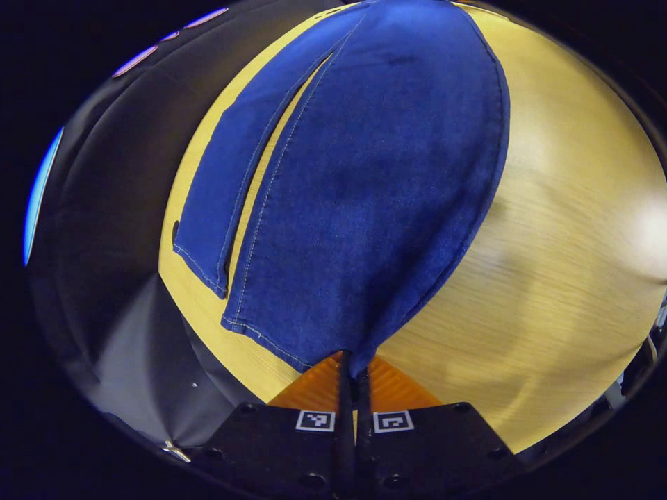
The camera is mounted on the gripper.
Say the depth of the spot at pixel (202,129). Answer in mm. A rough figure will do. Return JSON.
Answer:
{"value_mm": 339}
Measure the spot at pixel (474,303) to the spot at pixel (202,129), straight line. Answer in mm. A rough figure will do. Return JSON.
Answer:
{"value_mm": 534}
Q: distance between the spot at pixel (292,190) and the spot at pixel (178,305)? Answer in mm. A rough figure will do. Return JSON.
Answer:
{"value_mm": 356}
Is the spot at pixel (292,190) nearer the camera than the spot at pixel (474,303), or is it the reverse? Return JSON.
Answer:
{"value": "spot at pixel (474,303)"}
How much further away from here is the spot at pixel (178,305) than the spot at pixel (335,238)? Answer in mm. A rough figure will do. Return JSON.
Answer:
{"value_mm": 190}
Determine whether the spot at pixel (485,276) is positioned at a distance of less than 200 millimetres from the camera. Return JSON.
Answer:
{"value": true}
